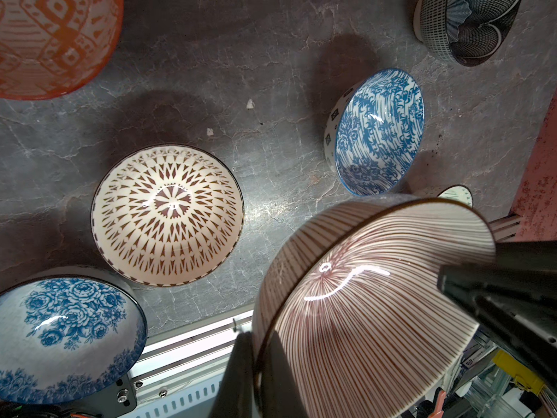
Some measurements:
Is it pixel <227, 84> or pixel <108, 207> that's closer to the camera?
pixel <108, 207>

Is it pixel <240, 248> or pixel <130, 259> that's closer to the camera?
pixel <130, 259>

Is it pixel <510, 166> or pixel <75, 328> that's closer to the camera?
pixel <75, 328>

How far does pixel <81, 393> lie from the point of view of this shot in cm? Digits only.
19.3

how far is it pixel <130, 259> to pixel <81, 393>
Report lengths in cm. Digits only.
12.3

